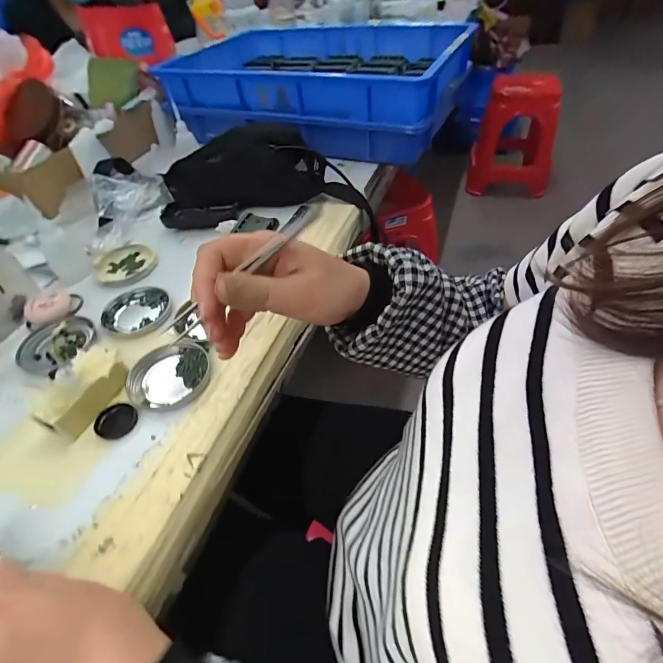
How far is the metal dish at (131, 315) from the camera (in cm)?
46.0
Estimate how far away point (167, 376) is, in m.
0.378
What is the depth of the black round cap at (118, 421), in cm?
35.5
